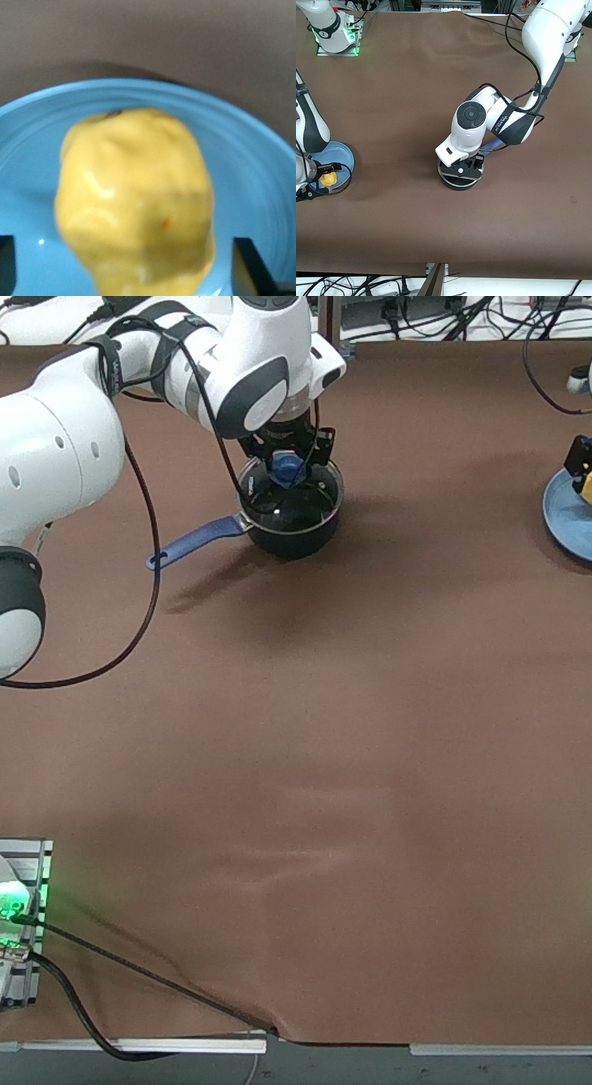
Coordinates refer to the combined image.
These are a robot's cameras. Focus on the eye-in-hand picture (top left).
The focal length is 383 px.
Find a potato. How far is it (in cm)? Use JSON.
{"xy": [135, 205], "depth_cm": 13.1}
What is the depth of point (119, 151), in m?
0.135
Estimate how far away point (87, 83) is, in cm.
14.8
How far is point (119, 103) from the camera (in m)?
0.164
